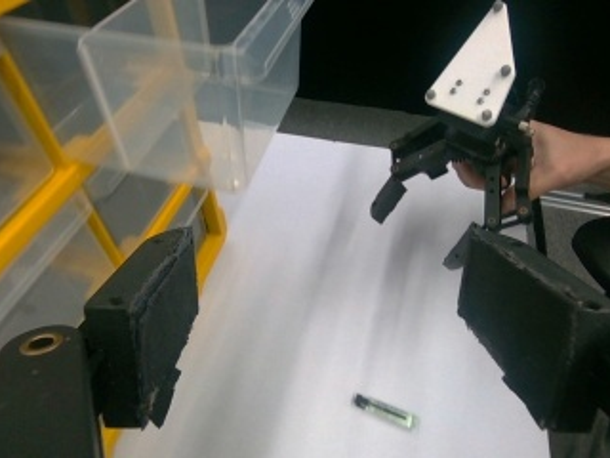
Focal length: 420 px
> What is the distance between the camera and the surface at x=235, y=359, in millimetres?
382 millimetres
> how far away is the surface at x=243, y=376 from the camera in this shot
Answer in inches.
14.6 inches
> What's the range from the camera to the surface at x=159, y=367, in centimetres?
7.7 centimetres
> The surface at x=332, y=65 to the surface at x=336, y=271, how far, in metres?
1.289 metres
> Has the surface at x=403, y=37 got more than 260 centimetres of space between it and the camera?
no
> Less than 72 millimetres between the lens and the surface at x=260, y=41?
no
